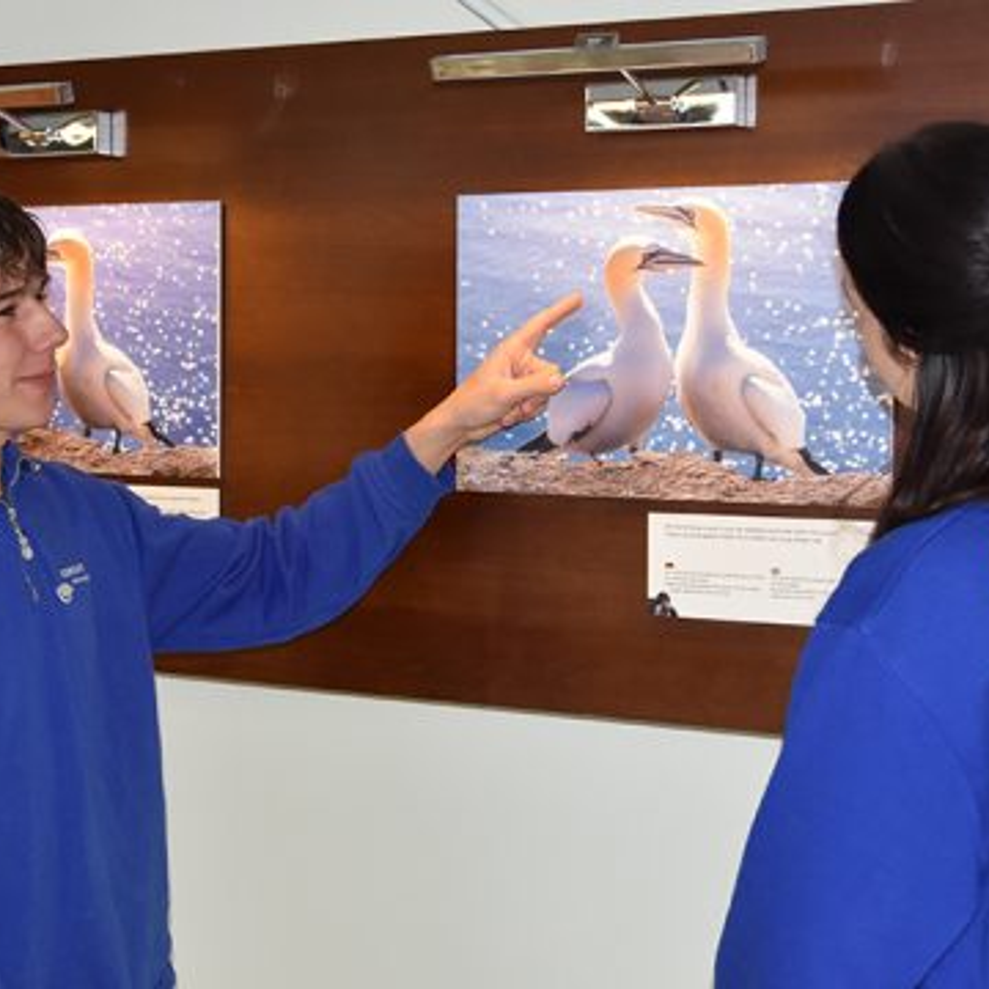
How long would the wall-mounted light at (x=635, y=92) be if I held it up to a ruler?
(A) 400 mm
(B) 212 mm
(A)
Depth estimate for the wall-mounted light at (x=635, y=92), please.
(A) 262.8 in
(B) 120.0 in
(B)
